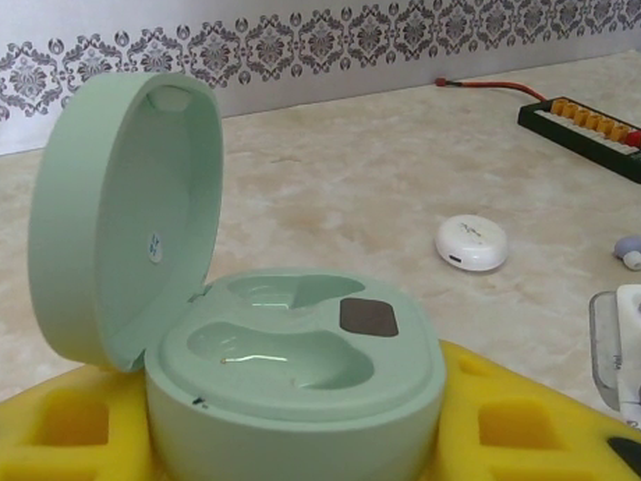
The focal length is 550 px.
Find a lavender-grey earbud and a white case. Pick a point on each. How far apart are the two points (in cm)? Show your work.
Lavender-grey earbud: at (629, 250), depth: about 37.5 cm
White case: at (473, 243), depth: about 37.0 cm
Gap in the image plane: about 11.1 cm
Depth gap = 37.5 - 37.0 = 0.5 cm
Distance = sqrt(gap in the image plane^2 + depth gap^2) = sqrt(11.1^2 + 0.5^2) = 11.1 cm
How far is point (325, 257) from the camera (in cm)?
38.9
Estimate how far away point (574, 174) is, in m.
0.486
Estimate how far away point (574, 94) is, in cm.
65.3
